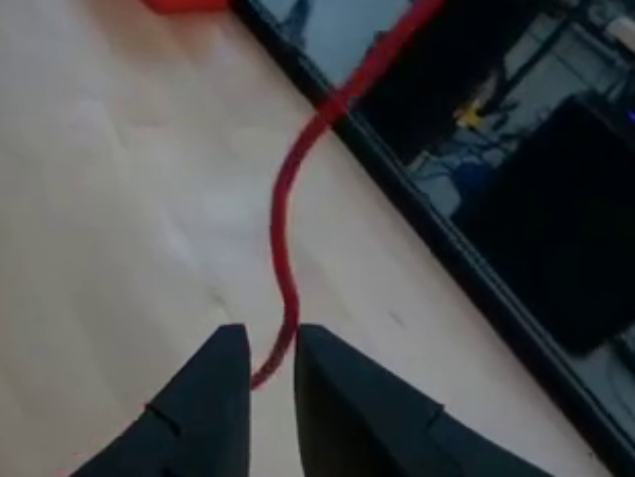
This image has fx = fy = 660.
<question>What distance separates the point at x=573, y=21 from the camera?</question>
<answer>2716 mm</answer>
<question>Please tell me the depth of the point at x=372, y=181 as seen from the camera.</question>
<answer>552 mm</answer>
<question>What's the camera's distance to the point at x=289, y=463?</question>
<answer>316 mm</answer>
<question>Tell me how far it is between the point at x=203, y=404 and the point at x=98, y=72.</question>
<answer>417 mm</answer>
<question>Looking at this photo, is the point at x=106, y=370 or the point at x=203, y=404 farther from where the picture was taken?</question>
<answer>The point at x=106, y=370</answer>
